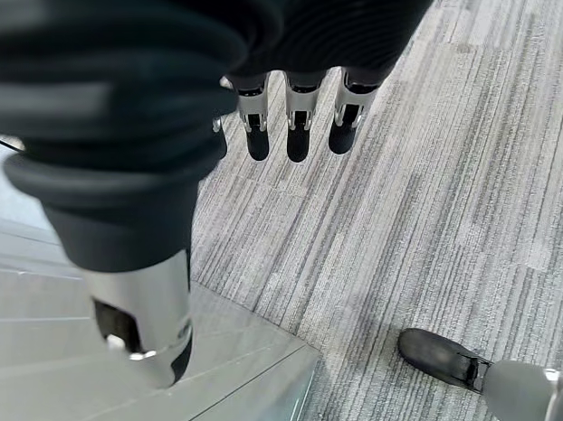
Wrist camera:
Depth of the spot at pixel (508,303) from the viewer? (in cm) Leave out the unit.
48.3

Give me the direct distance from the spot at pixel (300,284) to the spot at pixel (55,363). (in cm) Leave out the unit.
47.3

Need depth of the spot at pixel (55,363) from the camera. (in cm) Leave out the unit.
12.8

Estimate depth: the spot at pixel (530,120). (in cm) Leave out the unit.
57.6

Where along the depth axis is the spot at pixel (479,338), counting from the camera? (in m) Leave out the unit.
0.476

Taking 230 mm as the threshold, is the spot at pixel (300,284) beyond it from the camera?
yep

